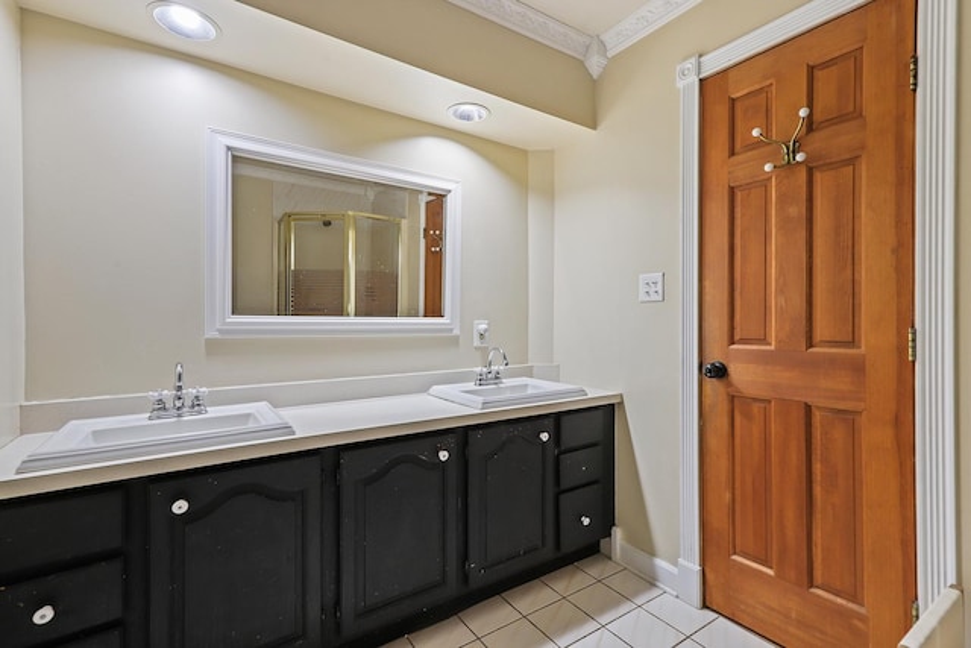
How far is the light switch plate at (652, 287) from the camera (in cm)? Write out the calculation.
Edge pixels: (651, 272), (651, 302)
Real size: about 13.2 cm
Size in pixels = 302 - 272 = 30 px
Focal length: about 470 px
Depth = focal length * real size / size in pixels = 470 * 13.2 / 30 = 206.8 cm
